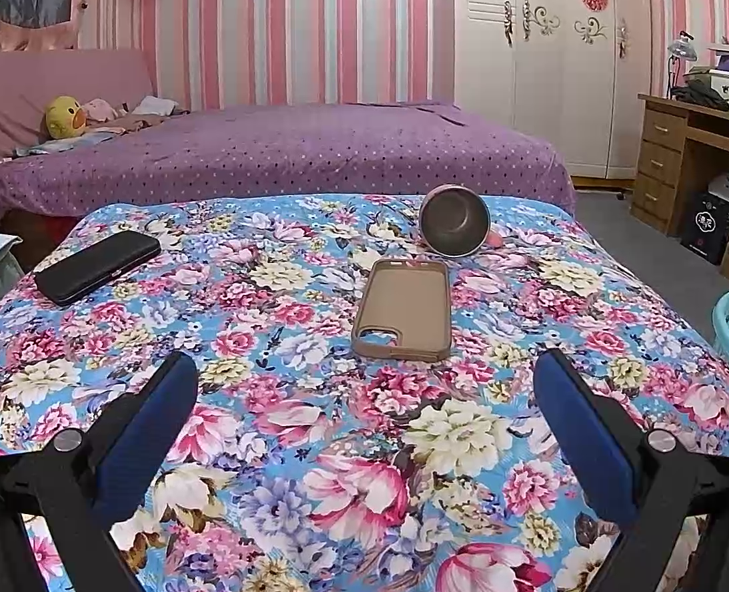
Of pixel (42, 280) and pixel (210, 136), the camera is farther from pixel (210, 136).
The distance between the camera and pixel (92, 131) comes out to 1.6m.
Looking through the camera, pixel (202, 52) is about 2.5m away.
